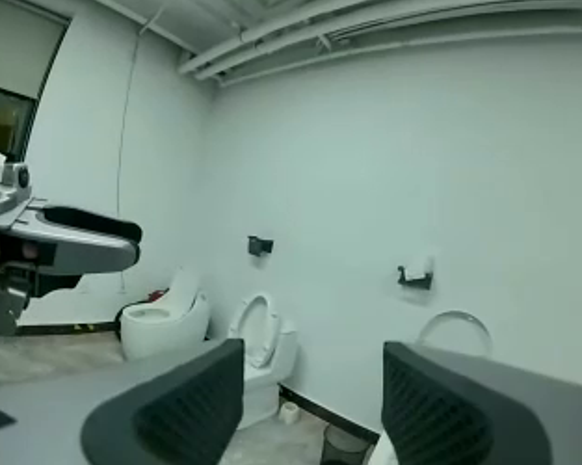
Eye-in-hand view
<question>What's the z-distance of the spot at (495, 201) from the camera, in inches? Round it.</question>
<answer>48 in.</answer>
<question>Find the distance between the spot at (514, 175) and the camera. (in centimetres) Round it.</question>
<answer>116 cm.</answer>
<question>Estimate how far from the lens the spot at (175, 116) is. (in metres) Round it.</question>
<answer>2.49 m.</answer>
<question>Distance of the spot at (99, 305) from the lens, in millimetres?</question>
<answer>2210 mm.</answer>
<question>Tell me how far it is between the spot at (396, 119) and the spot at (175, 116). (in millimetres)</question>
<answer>2055 mm.</answer>
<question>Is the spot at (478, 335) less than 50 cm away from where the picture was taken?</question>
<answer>No.</answer>
